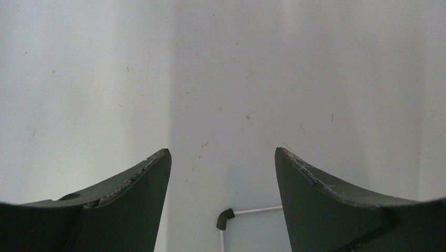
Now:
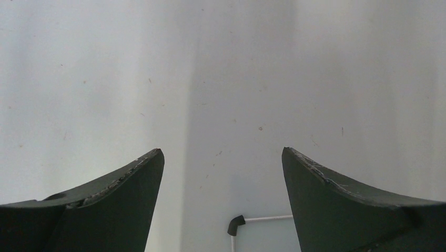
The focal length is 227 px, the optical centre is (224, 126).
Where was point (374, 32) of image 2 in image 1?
[364, 13]
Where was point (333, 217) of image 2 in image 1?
on the gripper
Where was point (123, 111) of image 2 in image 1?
[99, 102]
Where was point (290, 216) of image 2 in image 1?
[278, 208]
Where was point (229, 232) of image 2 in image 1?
[218, 227]
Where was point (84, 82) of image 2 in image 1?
[54, 72]
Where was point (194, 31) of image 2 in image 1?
[174, 14]
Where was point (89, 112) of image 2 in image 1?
[61, 105]
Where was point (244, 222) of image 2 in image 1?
[233, 216]
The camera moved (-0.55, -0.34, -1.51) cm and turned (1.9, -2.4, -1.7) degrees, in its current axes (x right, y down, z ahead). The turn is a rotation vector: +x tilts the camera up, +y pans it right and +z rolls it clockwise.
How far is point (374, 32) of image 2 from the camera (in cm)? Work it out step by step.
In image 1: (364, 13)
Lens distortion: small
Without the rotation = (364, 13) rotated by (-1.9, 2.4, 1.7) degrees = (378, 24)
Parallax in y = 24 - 32 = -8 px, too small to triangulate
Depth ~ 29.3 cm
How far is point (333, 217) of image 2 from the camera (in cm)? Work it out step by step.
In image 1: it moves with the camera, so can't triangulate
Depth ~ 8.1 cm
